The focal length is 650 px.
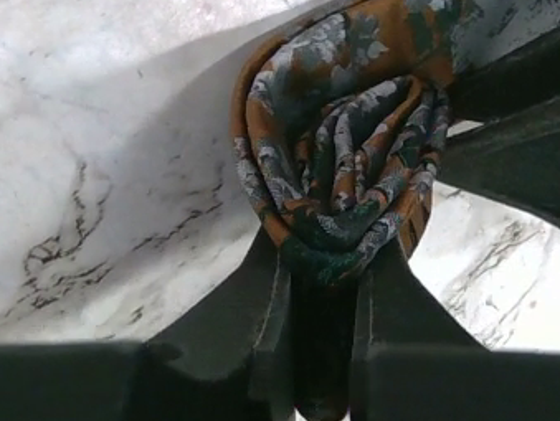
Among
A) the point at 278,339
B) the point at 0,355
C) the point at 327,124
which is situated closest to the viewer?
the point at 0,355

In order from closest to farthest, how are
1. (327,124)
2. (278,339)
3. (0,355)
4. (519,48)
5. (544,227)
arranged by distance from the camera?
(0,355), (278,339), (327,124), (519,48), (544,227)

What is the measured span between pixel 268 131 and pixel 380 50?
41 mm

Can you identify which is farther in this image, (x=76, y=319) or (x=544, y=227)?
(x=544, y=227)

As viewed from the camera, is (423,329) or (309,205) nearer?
(423,329)

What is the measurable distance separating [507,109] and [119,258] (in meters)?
0.11

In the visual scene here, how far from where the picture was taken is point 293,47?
0.15m

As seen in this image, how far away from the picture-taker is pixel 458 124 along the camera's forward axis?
19.3 cm

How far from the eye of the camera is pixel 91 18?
0.436 feet

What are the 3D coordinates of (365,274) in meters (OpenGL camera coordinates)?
(0.014, -0.010, -0.107)

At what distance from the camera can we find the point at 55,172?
144 millimetres

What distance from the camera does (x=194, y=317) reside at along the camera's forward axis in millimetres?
91

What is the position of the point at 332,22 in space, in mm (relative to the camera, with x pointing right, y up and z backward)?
(13, 45, -151)

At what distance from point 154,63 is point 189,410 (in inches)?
4.24

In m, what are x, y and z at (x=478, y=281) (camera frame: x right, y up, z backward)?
(0.072, -0.026, -0.232)

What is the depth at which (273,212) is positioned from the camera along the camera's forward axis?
124mm

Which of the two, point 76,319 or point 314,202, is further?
point 76,319

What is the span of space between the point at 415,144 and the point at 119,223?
0.230 feet

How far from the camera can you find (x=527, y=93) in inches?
6.79

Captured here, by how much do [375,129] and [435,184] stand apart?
6.2cm

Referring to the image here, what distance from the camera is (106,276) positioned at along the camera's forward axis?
0.16 m

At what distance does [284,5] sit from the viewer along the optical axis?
151mm

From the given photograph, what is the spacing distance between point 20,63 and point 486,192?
11.3 cm
